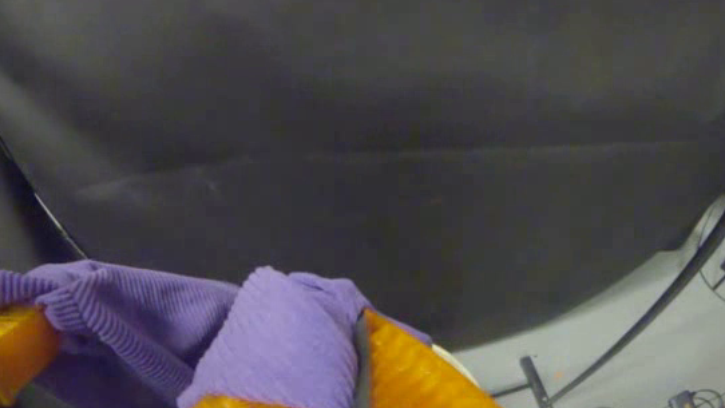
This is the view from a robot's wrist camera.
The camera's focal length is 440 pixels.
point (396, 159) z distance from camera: 22 inches
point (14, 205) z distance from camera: 20 inches
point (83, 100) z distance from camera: 18 inches
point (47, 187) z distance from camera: 21 inches
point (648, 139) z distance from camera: 22 inches
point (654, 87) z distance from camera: 19 inches
